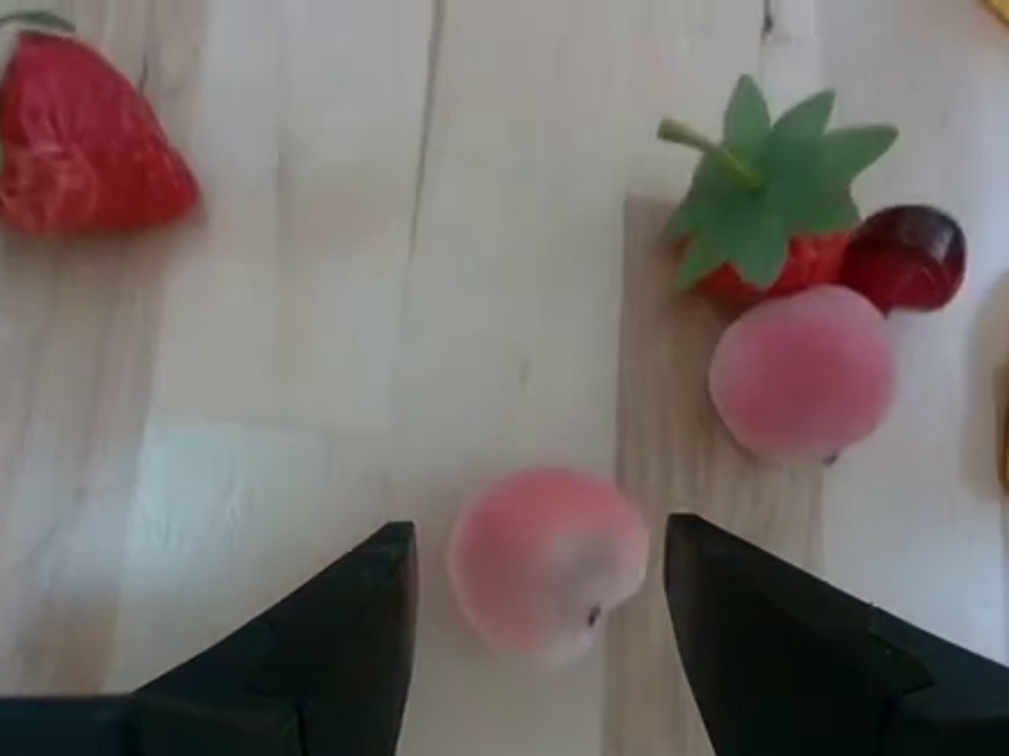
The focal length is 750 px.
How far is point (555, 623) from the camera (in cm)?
11.9
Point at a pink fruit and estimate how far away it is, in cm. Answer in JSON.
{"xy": [545, 554], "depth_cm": 11.8}
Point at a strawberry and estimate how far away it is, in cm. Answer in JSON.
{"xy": [65, 164], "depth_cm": 11.2}
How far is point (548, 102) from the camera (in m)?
0.156
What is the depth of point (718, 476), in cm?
15.0
